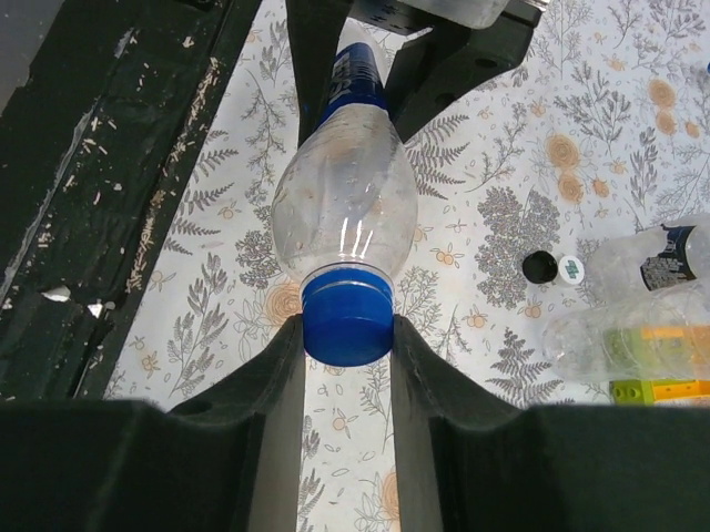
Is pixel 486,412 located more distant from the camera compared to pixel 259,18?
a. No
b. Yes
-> a.
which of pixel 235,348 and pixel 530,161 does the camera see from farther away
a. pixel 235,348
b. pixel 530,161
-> b.
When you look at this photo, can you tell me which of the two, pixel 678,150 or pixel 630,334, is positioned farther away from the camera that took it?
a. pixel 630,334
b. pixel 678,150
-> b.
